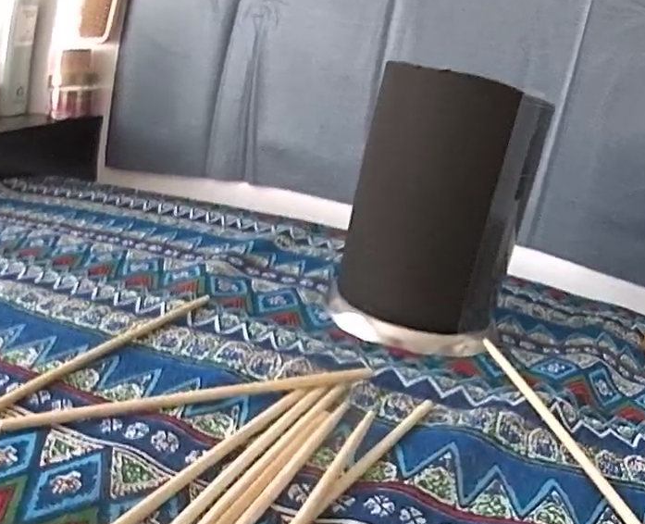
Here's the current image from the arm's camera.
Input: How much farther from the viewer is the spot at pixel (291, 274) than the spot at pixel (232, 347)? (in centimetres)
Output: around 13.1 centimetres
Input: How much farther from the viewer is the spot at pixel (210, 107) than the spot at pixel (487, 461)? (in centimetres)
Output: around 47.7 centimetres
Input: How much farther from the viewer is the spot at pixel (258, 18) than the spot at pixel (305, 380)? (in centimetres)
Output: around 39.7 centimetres
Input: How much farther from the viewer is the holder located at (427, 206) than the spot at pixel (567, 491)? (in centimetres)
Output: around 10.0 centimetres
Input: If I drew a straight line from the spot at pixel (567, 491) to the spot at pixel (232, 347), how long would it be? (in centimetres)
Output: around 18.1 centimetres
